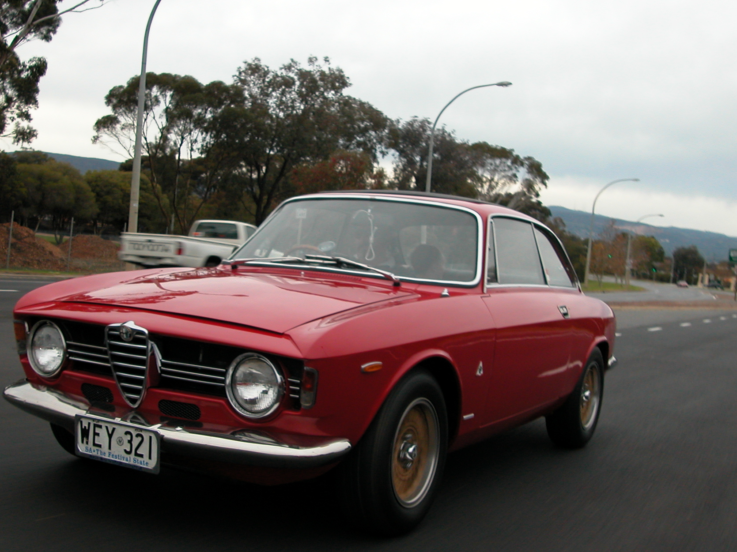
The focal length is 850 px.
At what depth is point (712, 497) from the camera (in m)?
4.97

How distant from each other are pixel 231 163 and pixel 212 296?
42.2 meters

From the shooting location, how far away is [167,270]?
4.71m

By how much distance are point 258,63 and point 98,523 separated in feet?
141

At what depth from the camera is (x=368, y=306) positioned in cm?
367

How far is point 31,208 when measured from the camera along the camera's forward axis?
6031 centimetres

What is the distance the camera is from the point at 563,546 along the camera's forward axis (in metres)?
3.90

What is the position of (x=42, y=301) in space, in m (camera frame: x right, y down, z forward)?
(-1.52, 0.12, 3.86)

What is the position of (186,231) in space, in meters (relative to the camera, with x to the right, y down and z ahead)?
(-10.99, -2.67, 50.48)

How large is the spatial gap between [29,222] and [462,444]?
62019mm

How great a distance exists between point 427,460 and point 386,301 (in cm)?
75

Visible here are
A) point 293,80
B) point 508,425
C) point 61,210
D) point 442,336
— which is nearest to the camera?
point 442,336

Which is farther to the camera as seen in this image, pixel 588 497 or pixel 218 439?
pixel 588 497

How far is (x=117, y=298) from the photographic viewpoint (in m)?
3.68

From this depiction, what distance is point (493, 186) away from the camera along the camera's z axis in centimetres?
5787

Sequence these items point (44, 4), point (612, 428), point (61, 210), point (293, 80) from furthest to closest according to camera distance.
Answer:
point (61, 210) → point (293, 80) → point (44, 4) → point (612, 428)

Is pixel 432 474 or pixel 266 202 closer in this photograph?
pixel 432 474

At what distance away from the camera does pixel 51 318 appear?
3645 mm

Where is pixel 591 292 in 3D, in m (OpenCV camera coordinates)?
(11.59, 0.85, 45.14)

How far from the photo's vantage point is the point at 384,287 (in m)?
4.20

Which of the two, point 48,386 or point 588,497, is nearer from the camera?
point 48,386

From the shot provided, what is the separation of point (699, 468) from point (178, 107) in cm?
4201

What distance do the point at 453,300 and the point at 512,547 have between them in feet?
3.79
